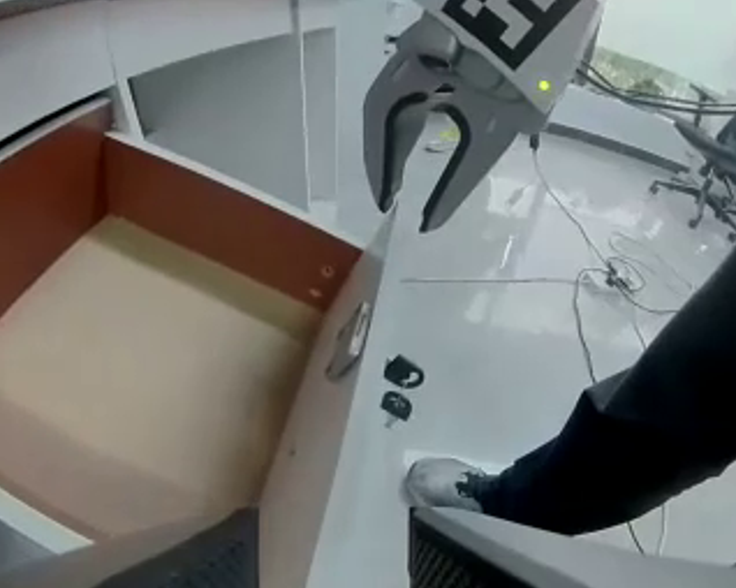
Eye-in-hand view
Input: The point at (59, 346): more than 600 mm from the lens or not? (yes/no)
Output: no
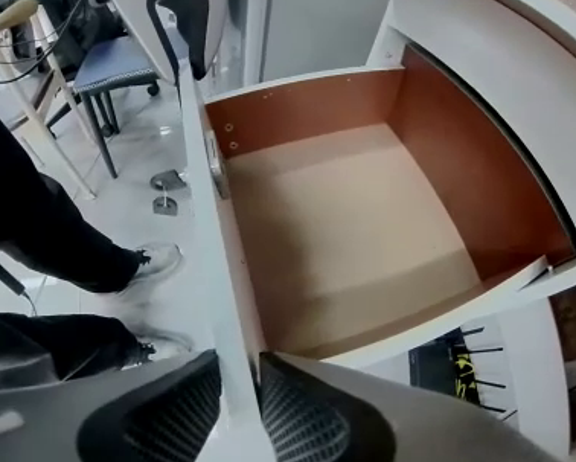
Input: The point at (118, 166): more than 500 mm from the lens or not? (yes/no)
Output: yes
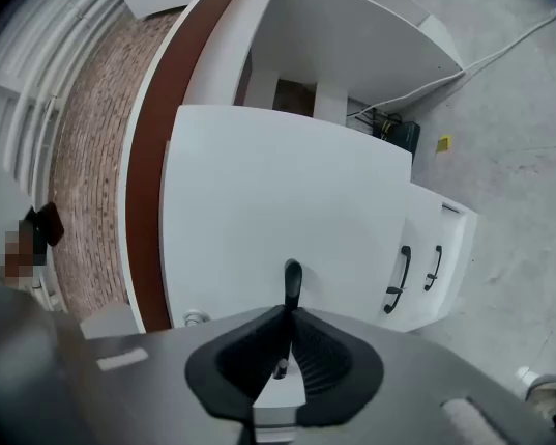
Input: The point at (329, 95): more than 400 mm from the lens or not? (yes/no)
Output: yes
